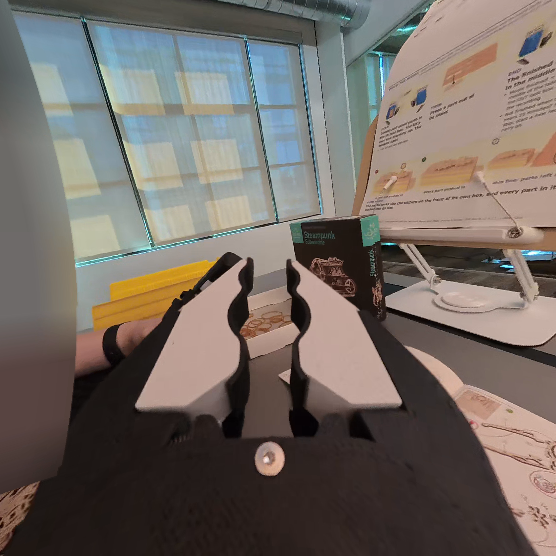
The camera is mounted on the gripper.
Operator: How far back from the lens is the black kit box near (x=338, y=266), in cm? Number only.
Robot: 43.0
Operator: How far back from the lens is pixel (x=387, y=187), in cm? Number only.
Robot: 41.4
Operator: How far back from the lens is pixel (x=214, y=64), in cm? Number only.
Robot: 276.0
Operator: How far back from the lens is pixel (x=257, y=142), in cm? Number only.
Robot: 311.1
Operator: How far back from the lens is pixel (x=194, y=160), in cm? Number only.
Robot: 279.5
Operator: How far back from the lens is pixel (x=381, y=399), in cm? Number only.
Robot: 6.5
